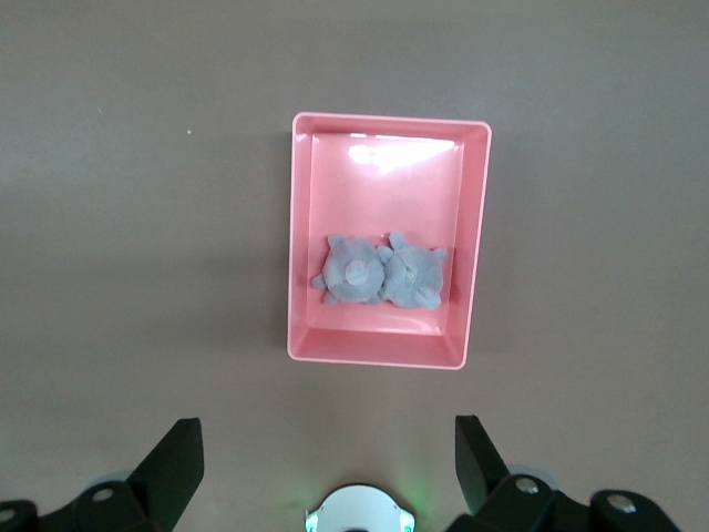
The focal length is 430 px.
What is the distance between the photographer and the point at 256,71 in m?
0.598

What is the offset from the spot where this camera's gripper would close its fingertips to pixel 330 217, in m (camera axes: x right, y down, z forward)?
(-0.028, -0.134, 0.478)

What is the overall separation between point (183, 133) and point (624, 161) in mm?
635

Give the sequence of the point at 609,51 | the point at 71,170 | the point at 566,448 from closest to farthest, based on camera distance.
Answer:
the point at 609,51, the point at 71,170, the point at 566,448

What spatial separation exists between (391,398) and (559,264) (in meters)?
0.335

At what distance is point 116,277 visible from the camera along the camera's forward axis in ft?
2.197

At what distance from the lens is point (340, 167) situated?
0.624 meters

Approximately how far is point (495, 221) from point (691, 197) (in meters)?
0.282

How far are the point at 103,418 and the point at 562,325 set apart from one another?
772 millimetres

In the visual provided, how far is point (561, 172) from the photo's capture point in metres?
0.613

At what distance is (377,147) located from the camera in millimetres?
616

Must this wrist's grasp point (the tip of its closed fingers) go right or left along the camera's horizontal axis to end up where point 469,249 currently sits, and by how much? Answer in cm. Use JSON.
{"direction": "right", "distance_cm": 16.0}

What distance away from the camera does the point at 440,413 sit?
70.1cm

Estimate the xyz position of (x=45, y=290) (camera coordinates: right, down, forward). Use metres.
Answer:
(-0.497, 0.037, 0.679)

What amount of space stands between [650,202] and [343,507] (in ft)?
2.195

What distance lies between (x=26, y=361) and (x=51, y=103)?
41.9 cm

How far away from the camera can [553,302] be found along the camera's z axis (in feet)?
2.145

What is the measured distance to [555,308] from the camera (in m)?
0.656

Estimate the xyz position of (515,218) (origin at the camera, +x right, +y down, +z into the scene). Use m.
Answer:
(0.234, -0.072, 0.630)

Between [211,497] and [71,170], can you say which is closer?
[71,170]

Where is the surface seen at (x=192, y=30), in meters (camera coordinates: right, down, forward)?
(-0.228, -0.329, 0.589)

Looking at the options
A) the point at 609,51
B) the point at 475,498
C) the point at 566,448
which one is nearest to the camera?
the point at 475,498

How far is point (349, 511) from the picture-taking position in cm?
69.2

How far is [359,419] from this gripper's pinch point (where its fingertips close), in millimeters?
577

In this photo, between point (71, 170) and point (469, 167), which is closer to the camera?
point (469, 167)

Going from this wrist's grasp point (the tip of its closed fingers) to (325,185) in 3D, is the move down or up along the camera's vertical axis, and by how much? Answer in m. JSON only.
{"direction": "up", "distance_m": 0.180}
